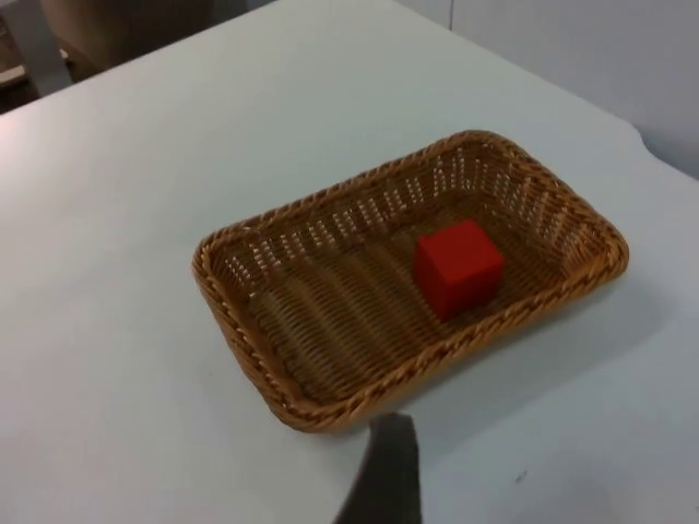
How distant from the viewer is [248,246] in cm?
53.0

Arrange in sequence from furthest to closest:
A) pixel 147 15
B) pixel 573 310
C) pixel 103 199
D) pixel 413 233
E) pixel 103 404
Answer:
pixel 147 15, pixel 103 199, pixel 413 233, pixel 573 310, pixel 103 404

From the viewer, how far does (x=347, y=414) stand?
425 mm

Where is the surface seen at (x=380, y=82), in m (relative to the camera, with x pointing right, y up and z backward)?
(0.038, 0.229, -0.770)

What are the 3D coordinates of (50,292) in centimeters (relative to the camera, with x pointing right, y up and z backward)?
(-25.4, -1.0, -57.3)

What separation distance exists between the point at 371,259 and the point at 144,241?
0.210 metres

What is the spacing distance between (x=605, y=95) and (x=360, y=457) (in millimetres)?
484

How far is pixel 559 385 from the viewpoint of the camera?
0.500 metres

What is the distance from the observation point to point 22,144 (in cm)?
71.0

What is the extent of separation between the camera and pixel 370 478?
0.295 ft

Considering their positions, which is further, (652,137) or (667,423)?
(652,137)

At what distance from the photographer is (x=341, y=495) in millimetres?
449

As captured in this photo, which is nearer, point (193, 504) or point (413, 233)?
point (193, 504)

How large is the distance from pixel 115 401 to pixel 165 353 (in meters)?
0.052

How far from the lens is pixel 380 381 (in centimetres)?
43.8

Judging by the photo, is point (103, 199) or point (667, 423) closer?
point (667, 423)

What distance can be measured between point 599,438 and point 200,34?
0.674 metres

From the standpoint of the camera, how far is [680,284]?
1.846ft

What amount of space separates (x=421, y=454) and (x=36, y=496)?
263 millimetres

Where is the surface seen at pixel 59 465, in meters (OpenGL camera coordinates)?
(-0.201, -0.129, -0.468)

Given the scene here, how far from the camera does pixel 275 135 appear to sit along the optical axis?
71.0cm

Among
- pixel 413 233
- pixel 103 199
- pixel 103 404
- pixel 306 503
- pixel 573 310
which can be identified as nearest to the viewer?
pixel 306 503

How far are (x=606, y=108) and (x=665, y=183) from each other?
12.2 cm
